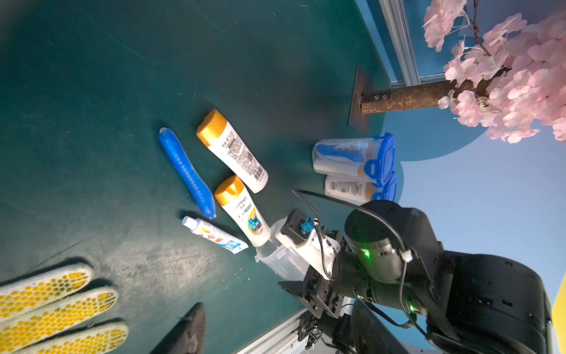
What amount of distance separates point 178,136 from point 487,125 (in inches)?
22.48

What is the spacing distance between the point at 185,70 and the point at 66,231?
182mm

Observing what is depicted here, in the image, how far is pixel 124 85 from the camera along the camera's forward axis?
0.598ft

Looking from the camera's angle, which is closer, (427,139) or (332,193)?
(332,193)

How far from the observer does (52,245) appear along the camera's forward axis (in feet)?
0.549

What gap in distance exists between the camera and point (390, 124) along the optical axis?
74.5cm

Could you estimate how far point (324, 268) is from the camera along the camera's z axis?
26.4 centimetres

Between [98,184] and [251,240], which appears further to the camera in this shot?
[251,240]

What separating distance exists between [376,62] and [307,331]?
745 millimetres

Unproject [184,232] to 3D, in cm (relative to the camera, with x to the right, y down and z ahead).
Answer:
(-11.9, 4.8, 25.1)

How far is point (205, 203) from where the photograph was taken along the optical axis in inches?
9.61

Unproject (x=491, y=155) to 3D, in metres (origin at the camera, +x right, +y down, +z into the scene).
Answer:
(0.625, -0.102, 0.581)

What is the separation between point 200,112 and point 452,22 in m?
0.443

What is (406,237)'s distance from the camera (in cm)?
18.5

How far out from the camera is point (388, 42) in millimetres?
539

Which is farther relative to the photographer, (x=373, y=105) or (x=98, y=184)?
(x=373, y=105)

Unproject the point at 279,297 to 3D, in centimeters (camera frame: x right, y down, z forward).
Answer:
(0.3, 21.9, 43.9)

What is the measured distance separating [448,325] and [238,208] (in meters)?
0.252

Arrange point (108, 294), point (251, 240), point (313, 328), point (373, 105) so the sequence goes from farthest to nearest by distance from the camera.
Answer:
point (313, 328) → point (373, 105) → point (251, 240) → point (108, 294)

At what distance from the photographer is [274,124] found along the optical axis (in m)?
0.329

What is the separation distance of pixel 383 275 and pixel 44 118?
32.1 centimetres

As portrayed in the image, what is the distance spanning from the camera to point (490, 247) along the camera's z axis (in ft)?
1.901

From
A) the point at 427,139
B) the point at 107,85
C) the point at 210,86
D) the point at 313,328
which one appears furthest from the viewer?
the point at 427,139
